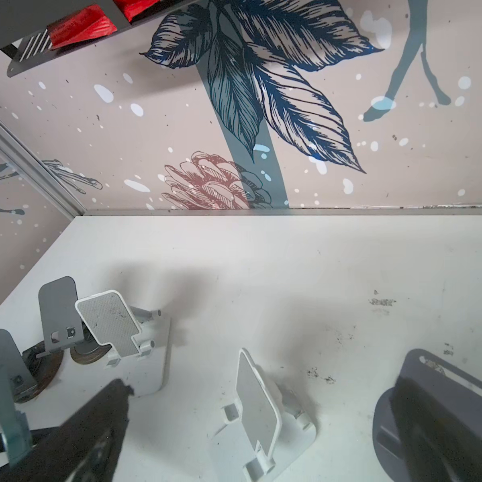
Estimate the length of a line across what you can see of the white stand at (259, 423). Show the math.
True size ~ 10.5 cm
Endpoints: (223, 412), (313, 441)
Size in the image = sqrt((313 - 223)**2 + (441 - 412)**2) = 95 px
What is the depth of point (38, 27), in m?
0.237
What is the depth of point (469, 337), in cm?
29.6
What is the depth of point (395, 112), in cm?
36.2
